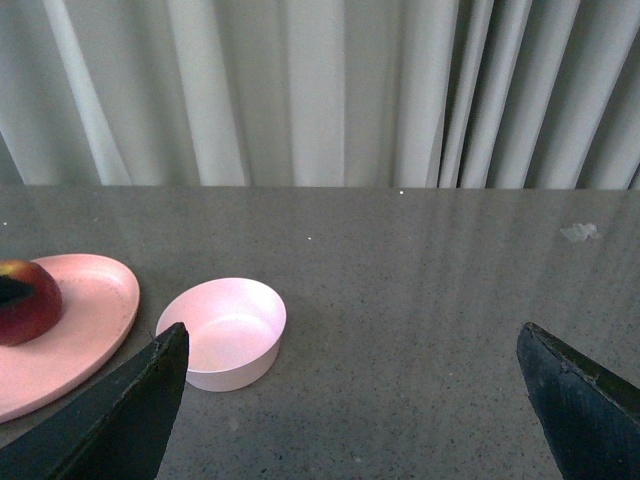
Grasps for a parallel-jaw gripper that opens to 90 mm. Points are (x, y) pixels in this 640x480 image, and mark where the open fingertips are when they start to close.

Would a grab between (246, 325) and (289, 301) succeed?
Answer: Yes

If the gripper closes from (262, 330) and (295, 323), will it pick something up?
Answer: Yes

